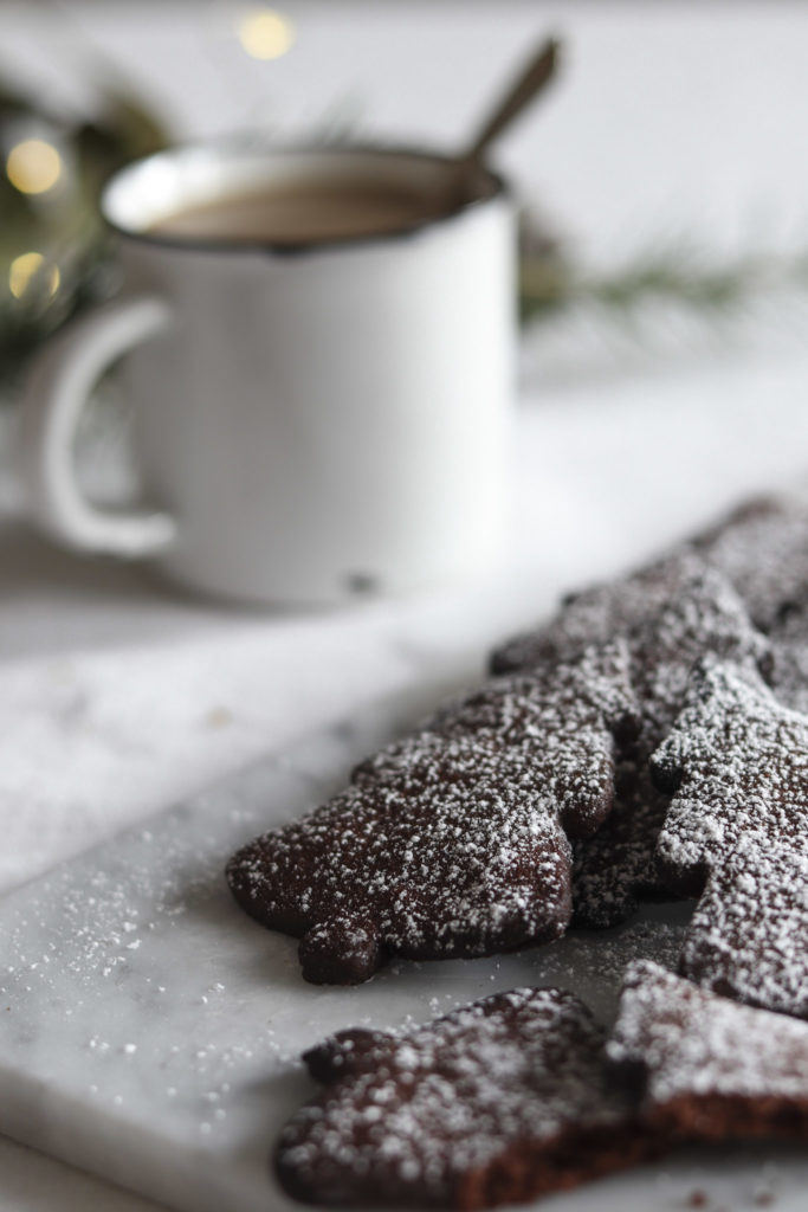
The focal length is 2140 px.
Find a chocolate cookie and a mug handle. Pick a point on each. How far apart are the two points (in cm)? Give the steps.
Chocolate cookie: pixel (450, 826), depth ≈ 34.3 cm
Mug handle: pixel (60, 424), depth ≈ 43.0 cm
Offset in the image plane ≈ 10.5 cm
Depth offset = 43.0 - 34.3 = 8.7 cm
Straight-line distance = sqrt(offset in the image plane^2 + depth offset^2) = sqrt(10.5^2 + 8.7^2) = 13.6 cm
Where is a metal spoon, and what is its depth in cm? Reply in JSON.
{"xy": [509, 108], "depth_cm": 44.5}
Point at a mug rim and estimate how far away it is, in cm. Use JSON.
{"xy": [292, 150], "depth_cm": 46.2}
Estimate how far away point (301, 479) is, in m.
0.43
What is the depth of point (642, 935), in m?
0.34
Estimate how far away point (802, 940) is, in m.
0.32
